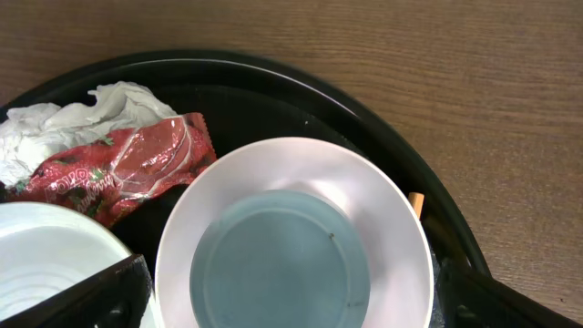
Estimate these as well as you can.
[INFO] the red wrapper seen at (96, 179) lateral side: left
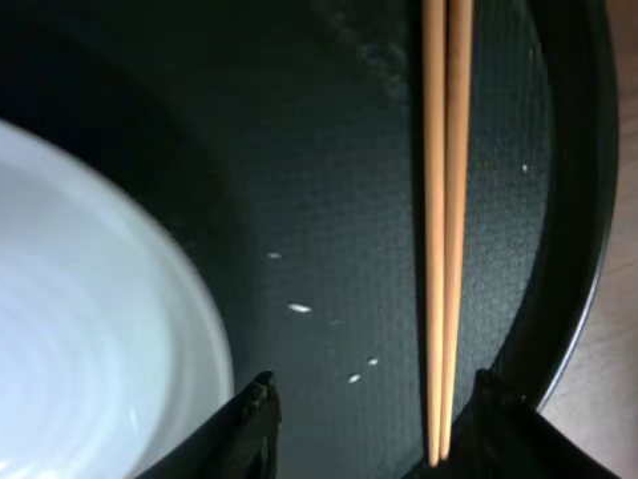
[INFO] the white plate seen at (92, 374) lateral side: left
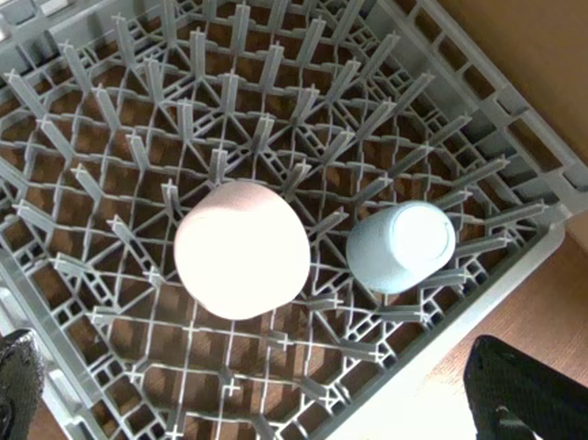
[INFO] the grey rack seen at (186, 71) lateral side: left
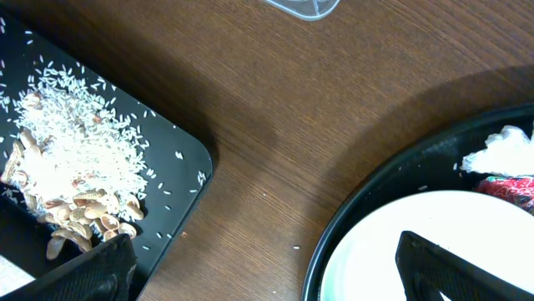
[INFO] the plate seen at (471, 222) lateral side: right
